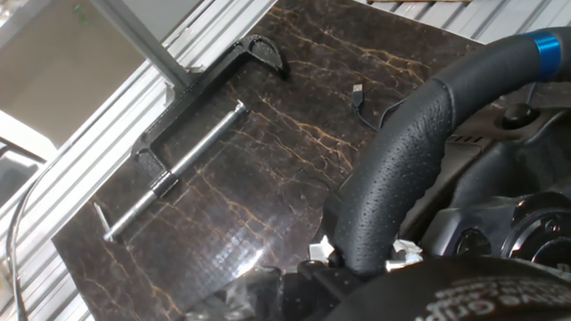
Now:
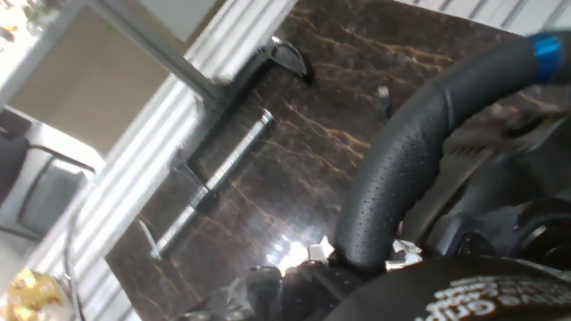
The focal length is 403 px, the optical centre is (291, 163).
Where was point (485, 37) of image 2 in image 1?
[457, 47]
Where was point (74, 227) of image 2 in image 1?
[22, 207]
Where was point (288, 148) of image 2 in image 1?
[258, 139]
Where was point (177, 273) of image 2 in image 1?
[129, 257]
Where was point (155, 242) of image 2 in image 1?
[110, 225]
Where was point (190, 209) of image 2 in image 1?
[150, 193]
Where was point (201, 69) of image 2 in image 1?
[176, 58]
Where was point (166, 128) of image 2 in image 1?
[133, 113]
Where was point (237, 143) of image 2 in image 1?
[206, 131]
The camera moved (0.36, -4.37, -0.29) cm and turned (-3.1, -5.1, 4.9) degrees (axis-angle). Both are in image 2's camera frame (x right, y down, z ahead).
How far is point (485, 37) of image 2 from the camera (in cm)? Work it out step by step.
Same point in image 1: (457, 47)
Lens distortion: small
With the camera's turn undone = (457, 47) rotated by (3.1, 5.1, -4.9) degrees = (492, 1)
Shift in y = 1 - 37 = -36 px
Pixels from centre = 1 - 163 = -162 px
Depth = (focal length * move down - pixels from centre * move ahead) / shift = (403 * (-4.37) - (-162) * (-0.29)) / (-36) = (-1761.11 - 46.98) / (-36) = -1808.09 / (-36) = 50.2 cm
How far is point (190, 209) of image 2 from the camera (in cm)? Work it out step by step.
Same point in image 1: (150, 193)
Lens distortion: small
With the camera's turn undone = (150, 193) rotated by (3.1, 5.1, -4.9) degrees = (192, 181)
Shift in y = 181 - 209 = -28 px
Pixels from centre = 181 - 163 = 18 px
Depth = (focal length * move down - pixels from centre * move ahead) / shift = (403 * (-4.37) - 18 * (-0.29)) / (-28) = (-1761.11 - (-5.22)) / (-28) = -1755.89 / (-28) = 62.7 cm
